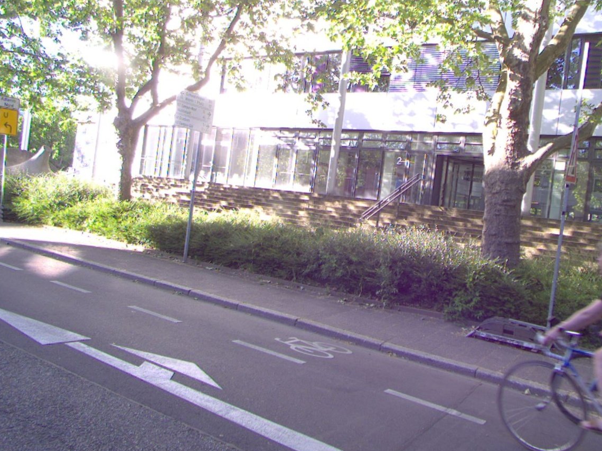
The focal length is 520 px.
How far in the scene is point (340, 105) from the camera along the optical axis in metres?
20.3

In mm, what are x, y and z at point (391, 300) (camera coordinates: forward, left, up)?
(8796, -1556, -1235)

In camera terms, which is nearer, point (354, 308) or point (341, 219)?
point (354, 308)

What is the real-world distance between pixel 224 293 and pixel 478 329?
417 centimetres

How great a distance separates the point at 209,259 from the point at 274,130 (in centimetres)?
1707

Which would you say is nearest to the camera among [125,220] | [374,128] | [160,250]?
[160,250]

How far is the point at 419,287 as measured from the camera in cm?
861

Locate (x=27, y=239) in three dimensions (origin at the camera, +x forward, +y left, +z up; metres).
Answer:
(12.75, 6.36, -0.32)

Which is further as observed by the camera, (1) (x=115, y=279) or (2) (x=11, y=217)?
(2) (x=11, y=217)

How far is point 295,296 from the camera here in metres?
9.24

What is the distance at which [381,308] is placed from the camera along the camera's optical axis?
29.0 feet

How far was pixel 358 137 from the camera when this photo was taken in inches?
1176

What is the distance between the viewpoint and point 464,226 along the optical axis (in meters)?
16.0

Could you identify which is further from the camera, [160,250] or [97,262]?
[160,250]

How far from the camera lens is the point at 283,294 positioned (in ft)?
30.7

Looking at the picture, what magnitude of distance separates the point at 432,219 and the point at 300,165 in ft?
48.5

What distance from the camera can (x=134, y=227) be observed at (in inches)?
511

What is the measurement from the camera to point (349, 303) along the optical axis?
897 cm

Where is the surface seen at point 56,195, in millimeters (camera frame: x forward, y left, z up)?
(15474, 6947, 822)

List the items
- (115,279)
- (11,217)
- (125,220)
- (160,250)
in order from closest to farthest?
(115,279), (160,250), (125,220), (11,217)

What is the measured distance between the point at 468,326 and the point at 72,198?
12.3 metres

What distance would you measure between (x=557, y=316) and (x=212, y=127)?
7836 mm

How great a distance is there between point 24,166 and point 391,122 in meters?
14.5
